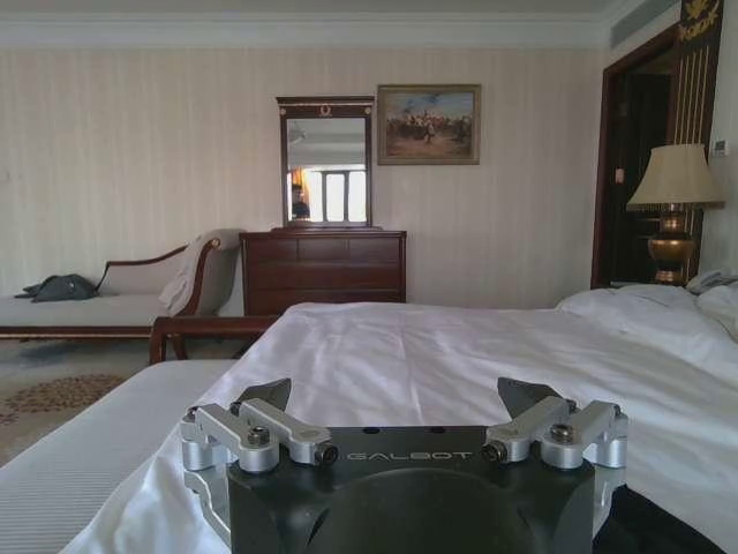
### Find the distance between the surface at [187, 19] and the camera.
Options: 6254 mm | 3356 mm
3356 mm

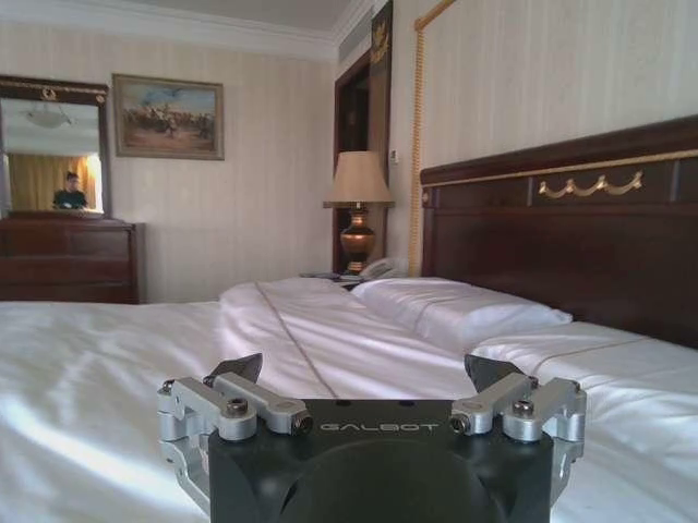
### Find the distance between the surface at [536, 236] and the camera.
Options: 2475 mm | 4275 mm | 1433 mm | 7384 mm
1433 mm

